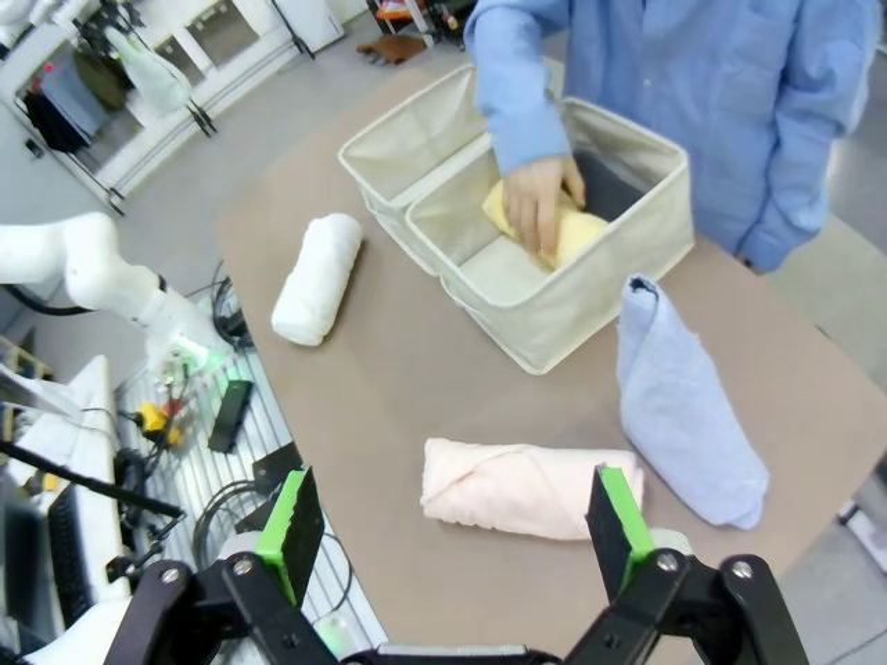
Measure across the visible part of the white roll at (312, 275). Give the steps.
Physical size ~ 8.4 cm
Opposite edges: (293, 268), (345, 288)
Size in the image = sqrt((345 - 293)**2 + (288 - 268)**2) = 56 px
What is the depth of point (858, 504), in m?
0.932
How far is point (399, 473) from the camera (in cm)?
58.3
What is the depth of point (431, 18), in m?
2.744
